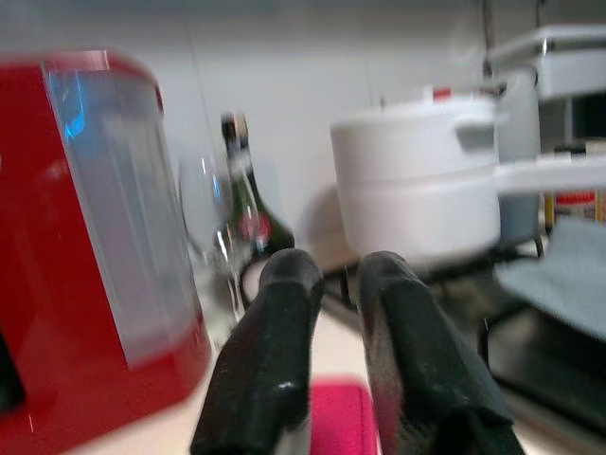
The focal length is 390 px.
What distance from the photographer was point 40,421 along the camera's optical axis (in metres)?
0.271

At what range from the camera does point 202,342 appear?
36.2cm

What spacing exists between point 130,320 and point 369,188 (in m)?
0.268

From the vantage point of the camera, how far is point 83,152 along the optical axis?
268mm

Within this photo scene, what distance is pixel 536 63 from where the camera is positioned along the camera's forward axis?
27.25 inches

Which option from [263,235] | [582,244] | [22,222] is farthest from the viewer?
[263,235]

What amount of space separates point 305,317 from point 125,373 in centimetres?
28.3

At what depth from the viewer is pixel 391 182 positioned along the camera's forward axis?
404 mm

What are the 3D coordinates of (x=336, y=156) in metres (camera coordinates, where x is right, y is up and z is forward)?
(0.038, 0.086, 0.462)

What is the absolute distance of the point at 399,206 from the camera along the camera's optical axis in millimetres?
406

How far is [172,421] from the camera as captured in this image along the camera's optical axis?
0.308 m

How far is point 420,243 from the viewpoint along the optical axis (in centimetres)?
40.8

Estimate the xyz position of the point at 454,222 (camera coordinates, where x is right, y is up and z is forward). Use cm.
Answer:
(15.7, 0.6, 40.2)

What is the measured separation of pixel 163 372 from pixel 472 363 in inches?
11.82

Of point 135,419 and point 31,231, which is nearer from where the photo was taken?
point 31,231

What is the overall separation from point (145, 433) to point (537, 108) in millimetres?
633

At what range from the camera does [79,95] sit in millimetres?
263

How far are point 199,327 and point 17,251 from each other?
162 mm

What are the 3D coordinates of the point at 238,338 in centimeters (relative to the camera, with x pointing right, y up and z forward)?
(-1.1, -1.9, 6.4)

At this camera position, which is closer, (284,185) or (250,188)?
(250,188)

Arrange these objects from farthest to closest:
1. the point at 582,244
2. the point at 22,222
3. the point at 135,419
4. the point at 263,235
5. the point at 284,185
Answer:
the point at 284,185 → the point at 263,235 → the point at 582,244 → the point at 135,419 → the point at 22,222

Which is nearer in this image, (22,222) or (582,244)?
(22,222)

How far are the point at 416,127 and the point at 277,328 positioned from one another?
36.0cm
